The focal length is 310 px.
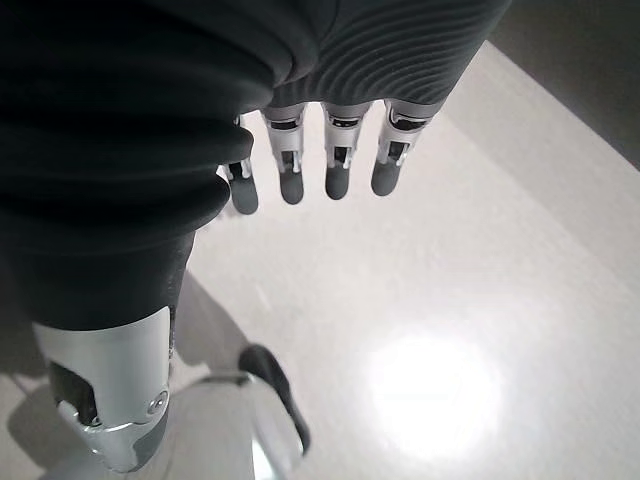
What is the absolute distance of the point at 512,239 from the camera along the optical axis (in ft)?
1.852

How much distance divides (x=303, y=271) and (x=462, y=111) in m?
0.440

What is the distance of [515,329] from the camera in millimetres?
549

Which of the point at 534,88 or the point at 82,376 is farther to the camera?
the point at 534,88

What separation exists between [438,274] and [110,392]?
56.5cm

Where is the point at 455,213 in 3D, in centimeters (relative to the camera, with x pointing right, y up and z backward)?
(26.1, 5.2, -57.8)

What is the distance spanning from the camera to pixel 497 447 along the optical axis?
1.726 ft

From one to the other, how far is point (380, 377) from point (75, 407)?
54.8 cm

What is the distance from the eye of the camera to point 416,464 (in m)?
0.528

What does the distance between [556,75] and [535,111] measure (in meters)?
0.089

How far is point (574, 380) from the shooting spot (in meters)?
0.535

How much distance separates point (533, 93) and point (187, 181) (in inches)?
29.59

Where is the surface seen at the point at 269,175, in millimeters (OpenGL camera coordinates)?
(-94, 133, -619)

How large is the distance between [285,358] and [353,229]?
0.890 feet

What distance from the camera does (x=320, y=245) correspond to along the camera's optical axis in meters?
0.591

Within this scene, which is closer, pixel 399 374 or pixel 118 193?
pixel 118 193

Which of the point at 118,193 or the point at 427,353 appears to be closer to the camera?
the point at 118,193

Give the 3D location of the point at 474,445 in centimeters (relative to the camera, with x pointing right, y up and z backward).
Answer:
(27.2, -35.0, -52.8)

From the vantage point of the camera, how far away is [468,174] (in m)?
0.585

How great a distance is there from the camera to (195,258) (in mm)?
607

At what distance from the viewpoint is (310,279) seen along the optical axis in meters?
0.583
